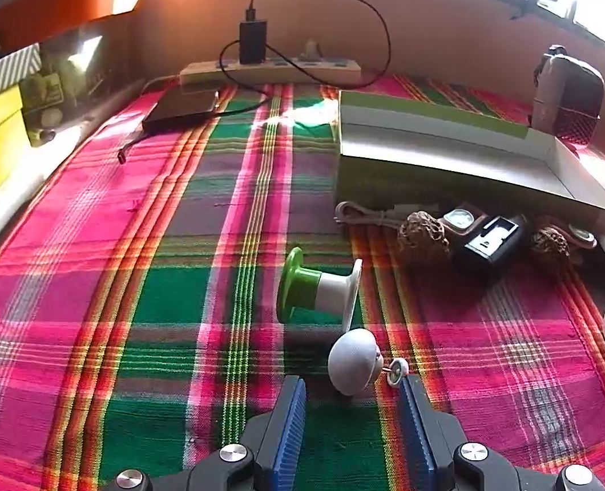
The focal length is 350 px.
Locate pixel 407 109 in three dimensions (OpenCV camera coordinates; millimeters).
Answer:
(97, -135, 313)

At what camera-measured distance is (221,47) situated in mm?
530

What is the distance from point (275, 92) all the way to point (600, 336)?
1.383ft

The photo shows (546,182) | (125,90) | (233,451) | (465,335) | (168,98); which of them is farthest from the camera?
(125,90)

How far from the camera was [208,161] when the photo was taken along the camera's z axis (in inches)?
10.74

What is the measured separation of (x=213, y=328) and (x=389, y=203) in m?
0.132

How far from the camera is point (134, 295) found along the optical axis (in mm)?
167

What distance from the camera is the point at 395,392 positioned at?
130 millimetres

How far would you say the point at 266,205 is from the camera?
22.5cm

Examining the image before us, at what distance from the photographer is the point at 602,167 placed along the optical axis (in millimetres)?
372

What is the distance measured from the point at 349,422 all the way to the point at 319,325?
4.8 cm

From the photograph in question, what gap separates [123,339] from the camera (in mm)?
147

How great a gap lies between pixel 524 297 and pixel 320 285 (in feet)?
0.405

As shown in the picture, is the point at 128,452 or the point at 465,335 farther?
the point at 465,335

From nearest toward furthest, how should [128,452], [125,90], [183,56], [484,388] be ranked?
[128,452] → [484,388] → [125,90] → [183,56]

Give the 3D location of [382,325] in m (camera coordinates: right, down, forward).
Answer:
(0.037, 0.037, 0.156)

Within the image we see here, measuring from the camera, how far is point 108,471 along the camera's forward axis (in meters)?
0.100

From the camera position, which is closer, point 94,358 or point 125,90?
point 94,358

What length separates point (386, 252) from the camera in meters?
0.193

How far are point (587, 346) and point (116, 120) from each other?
495 mm

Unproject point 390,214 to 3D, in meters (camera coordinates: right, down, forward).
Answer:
(0.052, -0.019, 0.205)

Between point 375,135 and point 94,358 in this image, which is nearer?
point 94,358

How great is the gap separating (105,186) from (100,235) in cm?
6.7
